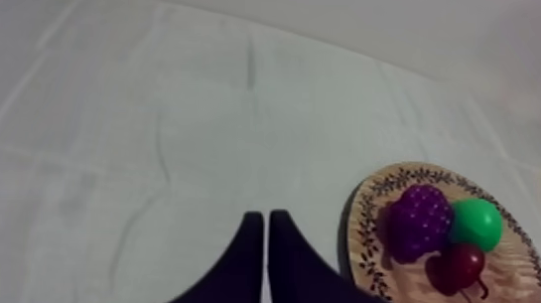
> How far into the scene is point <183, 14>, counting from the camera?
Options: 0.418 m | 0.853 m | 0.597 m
0.597 m
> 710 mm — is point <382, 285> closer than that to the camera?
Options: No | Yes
Yes
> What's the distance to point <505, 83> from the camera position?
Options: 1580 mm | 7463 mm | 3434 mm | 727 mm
727 mm
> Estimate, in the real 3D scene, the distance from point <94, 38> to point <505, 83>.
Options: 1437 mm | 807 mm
807 mm
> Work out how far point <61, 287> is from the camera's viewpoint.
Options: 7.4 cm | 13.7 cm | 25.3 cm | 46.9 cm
25.3 cm
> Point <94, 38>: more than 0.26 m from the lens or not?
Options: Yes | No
Yes
